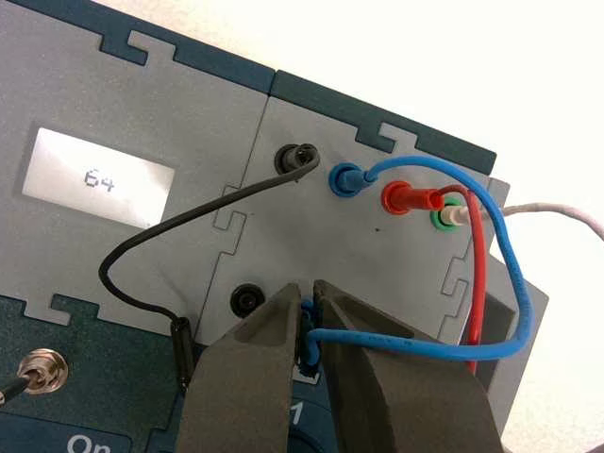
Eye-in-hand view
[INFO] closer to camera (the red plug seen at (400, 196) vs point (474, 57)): the red plug seen at (400, 196)
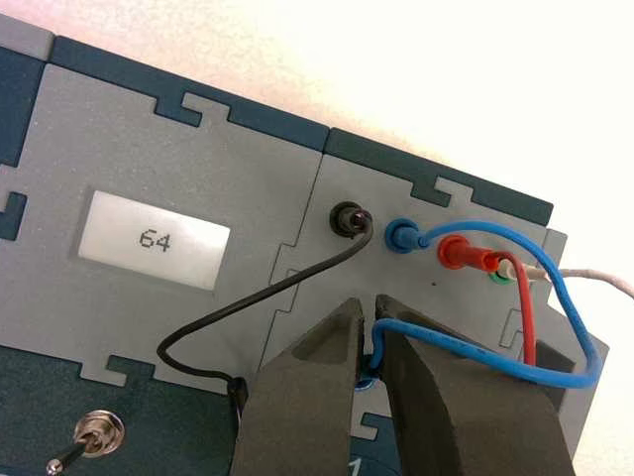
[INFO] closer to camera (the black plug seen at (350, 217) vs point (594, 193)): the black plug seen at (350, 217)
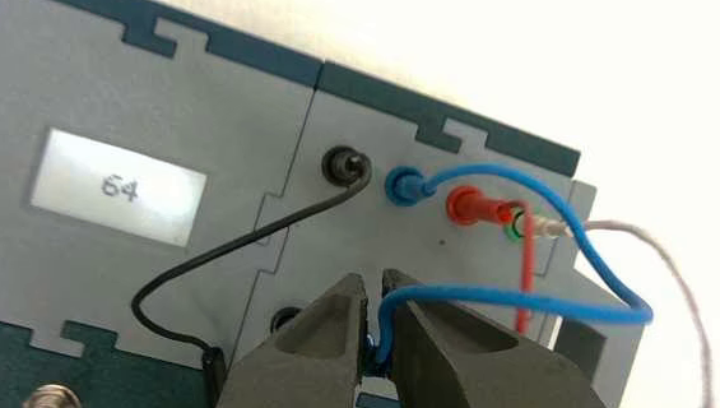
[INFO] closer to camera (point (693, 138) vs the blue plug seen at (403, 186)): the blue plug seen at (403, 186)
